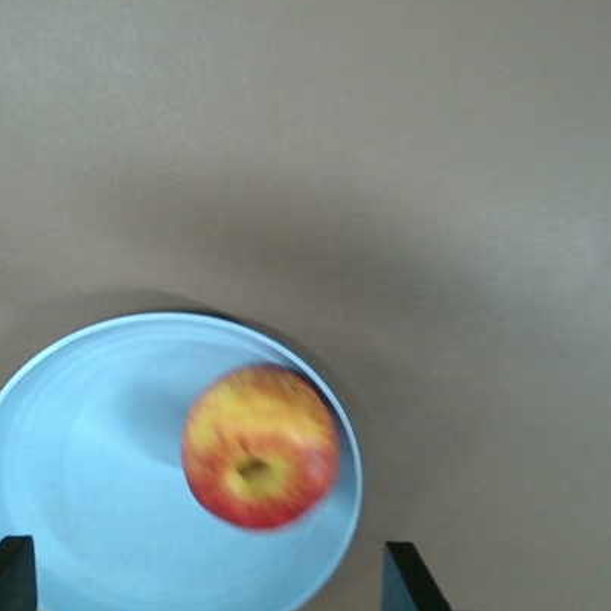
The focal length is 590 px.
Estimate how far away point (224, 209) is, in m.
0.286
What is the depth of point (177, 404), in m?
0.313
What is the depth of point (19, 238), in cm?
28.3
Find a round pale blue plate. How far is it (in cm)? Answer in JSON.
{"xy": [142, 570], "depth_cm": 34.1}
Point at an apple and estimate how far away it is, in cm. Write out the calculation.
Pixel: (261, 453)
Edge pixels: (192, 492), (325, 403)
Apparent span = √((325 - 192)² + (492 - 403)²) = 160 px
Real span ≈ 7.4 cm
Depth = focal length · real span / apparent span = 590 · 7.4 / 160 = 27.3 cm
